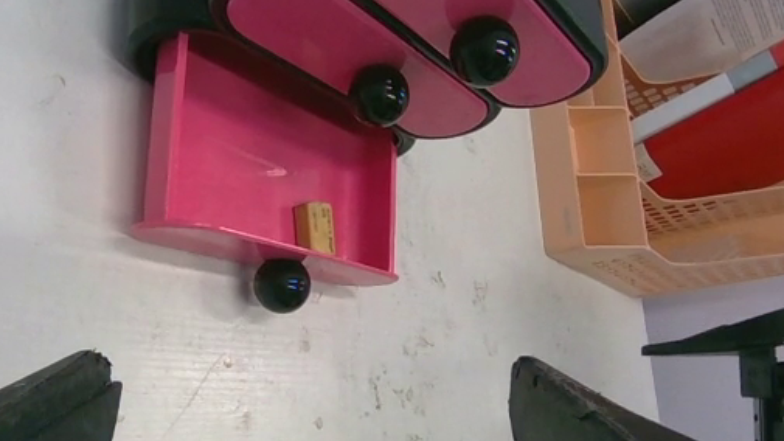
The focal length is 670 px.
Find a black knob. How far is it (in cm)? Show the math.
Position in the image: (483, 48)
Opposite edges: (450, 52), (519, 52)
Size in pixels = 519 - 450 = 69 px
Real size ≈ 2.9 cm
Depth = focal length * real size / size in pixels = 670 * 2.9 / 69 = 28.2 cm
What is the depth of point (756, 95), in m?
0.703
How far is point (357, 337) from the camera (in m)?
0.443
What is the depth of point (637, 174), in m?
0.719
